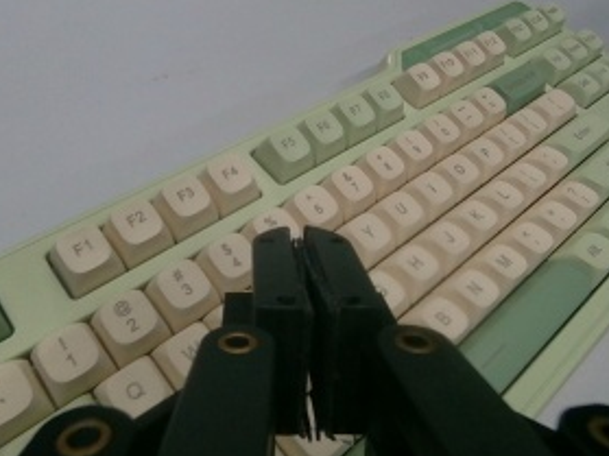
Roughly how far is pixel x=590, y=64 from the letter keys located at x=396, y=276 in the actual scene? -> approx. 20.0 cm
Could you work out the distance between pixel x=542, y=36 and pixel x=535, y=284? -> approx. 17.5 cm
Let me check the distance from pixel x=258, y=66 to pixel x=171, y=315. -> approx. 18.7 cm
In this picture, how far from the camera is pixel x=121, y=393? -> approx. 12.1 cm
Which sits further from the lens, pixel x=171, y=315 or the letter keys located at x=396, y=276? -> the letter keys located at x=396, y=276
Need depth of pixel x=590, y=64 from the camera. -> approx. 28.1 cm
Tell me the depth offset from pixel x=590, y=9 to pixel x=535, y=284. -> approx. -22.2 cm
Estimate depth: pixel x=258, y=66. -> approx. 27.9 cm
